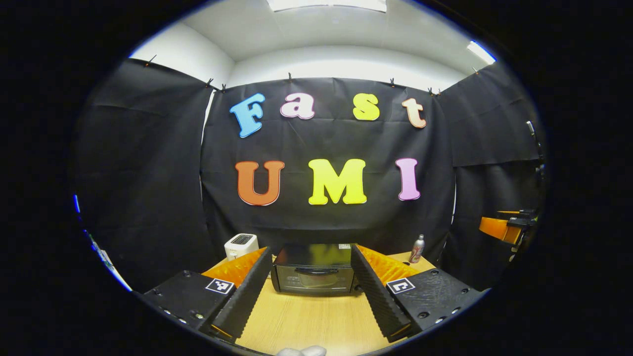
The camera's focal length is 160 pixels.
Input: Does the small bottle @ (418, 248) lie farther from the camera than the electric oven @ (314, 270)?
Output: yes
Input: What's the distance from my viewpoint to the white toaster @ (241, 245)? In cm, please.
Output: 58.8
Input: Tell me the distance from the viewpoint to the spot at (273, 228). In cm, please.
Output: 82.6
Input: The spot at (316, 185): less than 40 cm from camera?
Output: no
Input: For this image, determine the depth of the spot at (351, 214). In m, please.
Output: 0.823
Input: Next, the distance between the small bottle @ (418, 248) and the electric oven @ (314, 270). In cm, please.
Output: 50.0
